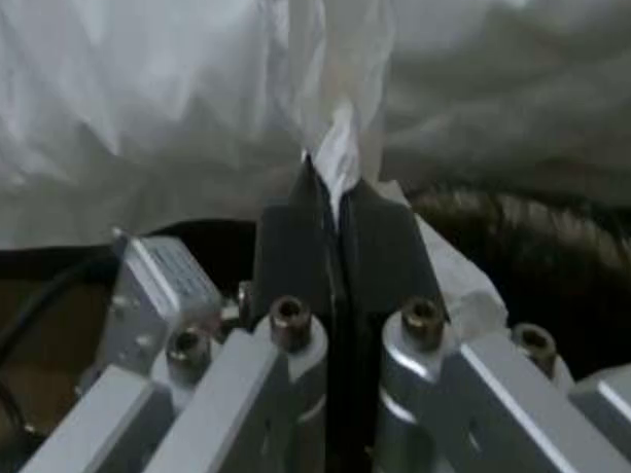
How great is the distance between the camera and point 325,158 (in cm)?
13.0

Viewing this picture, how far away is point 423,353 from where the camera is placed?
0.094 metres

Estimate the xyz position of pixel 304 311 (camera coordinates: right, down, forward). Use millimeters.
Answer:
(-2, 10, 95)

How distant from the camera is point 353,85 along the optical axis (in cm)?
13.2

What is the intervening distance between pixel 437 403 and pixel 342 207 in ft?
0.152

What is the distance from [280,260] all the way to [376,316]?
0.023m

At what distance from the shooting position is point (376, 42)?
0.432 feet

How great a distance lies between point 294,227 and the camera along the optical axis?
4.63 inches

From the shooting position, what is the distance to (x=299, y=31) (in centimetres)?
12.4

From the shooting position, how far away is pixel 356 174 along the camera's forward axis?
0.131 m

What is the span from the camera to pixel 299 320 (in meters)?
0.094

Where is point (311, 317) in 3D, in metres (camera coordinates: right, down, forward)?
(-0.001, 0.012, 0.099)

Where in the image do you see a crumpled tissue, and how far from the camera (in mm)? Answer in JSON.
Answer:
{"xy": [330, 30], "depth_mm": 127}
